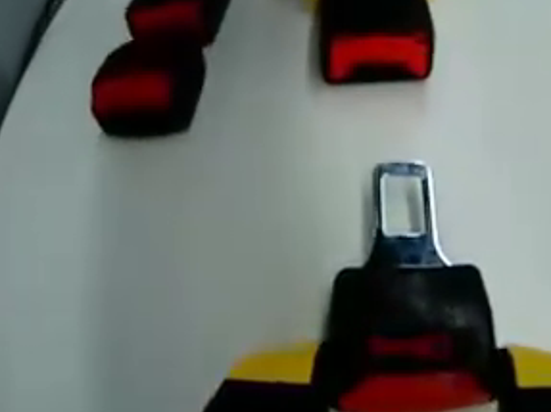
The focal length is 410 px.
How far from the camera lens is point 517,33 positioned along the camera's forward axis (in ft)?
0.584

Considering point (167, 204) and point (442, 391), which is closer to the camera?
point (442, 391)

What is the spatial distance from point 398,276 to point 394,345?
0.91 inches

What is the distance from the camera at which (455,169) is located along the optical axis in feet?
0.502

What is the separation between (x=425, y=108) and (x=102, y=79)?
149 millimetres

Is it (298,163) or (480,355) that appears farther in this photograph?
(298,163)

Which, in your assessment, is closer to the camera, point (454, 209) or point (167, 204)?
point (454, 209)

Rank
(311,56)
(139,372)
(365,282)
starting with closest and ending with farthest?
(365,282)
(139,372)
(311,56)

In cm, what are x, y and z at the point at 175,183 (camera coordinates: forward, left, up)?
(17.7, 4.5, 0.9)

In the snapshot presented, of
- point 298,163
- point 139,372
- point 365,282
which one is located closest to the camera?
point 365,282

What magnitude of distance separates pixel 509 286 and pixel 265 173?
107 mm

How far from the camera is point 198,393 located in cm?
13.8

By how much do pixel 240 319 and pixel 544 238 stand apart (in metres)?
0.121

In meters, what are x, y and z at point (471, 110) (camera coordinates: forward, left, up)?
(0.163, -0.087, 0.043)

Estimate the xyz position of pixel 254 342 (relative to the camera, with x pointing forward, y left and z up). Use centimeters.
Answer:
(14.2, 1.0, -4.9)

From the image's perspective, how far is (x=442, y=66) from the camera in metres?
0.177

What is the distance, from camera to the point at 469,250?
5.44 inches

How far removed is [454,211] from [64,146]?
20.0cm

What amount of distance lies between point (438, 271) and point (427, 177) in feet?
0.140

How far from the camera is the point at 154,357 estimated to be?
147 mm

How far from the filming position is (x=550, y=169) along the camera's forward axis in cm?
14.3

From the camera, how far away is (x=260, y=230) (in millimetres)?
160

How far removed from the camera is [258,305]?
14.8 cm
